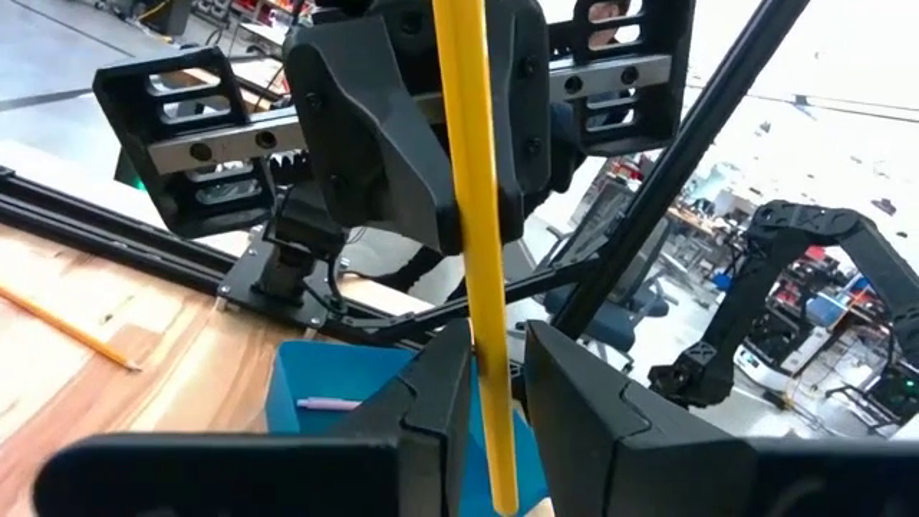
Question: If I'm the end effector, what's the offset to the yellow pencil @ x=474, y=180 from my fingertips?
A. left 8 millimeters, down 39 millimeters and back 1 millimeter B. left 8 millimeters, up 39 millimeters and back 1 millimeter
Answer: B

